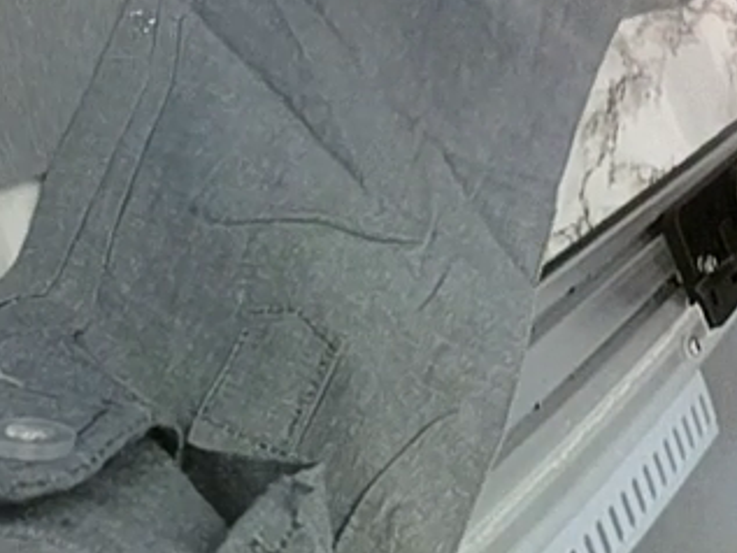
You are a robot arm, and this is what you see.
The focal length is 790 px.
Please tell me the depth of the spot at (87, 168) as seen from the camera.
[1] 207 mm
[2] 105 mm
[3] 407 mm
1
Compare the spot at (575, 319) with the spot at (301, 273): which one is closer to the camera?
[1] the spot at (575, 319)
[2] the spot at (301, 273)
2
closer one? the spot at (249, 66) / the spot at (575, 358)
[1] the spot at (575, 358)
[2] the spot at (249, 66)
2
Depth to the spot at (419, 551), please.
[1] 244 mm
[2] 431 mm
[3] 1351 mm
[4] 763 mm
1
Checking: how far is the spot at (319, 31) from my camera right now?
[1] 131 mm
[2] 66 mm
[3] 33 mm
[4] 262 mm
4
